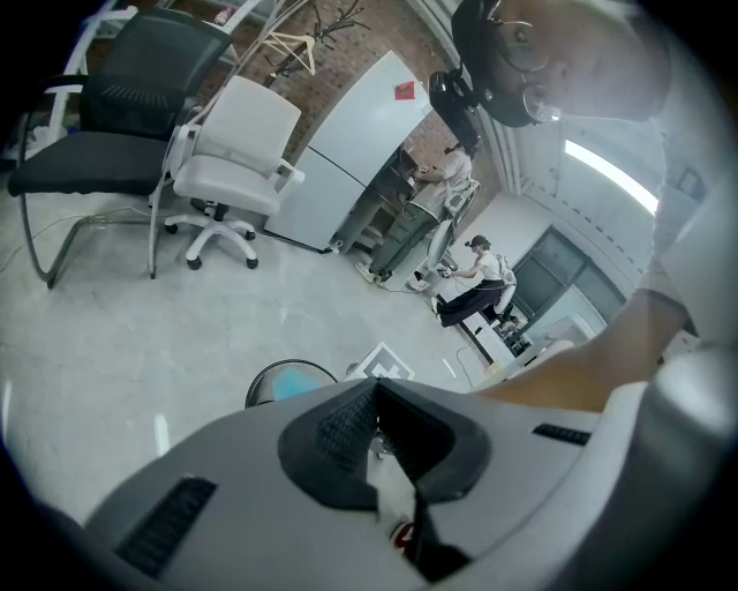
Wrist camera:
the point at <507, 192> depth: 2490 millimetres
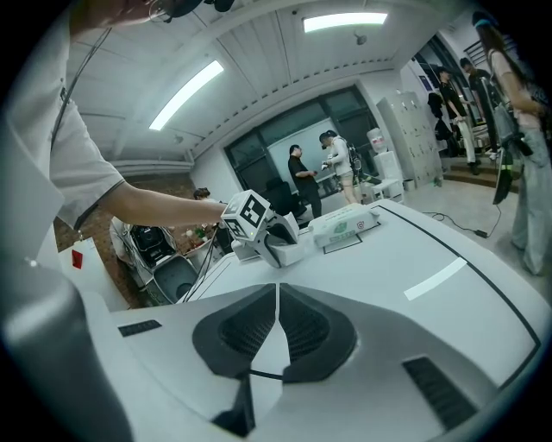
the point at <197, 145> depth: 2561 millimetres
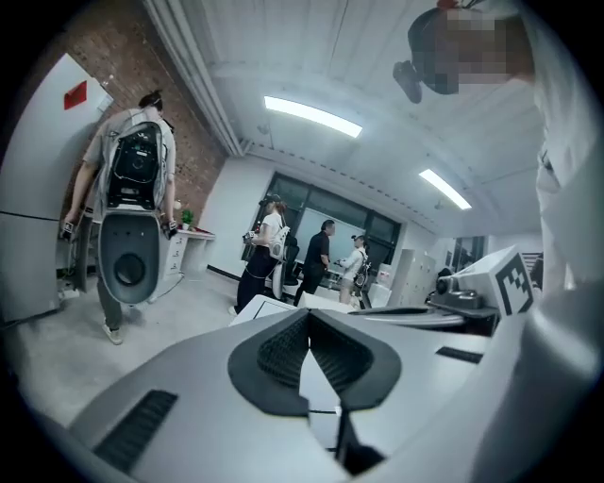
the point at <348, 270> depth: 2187 millimetres
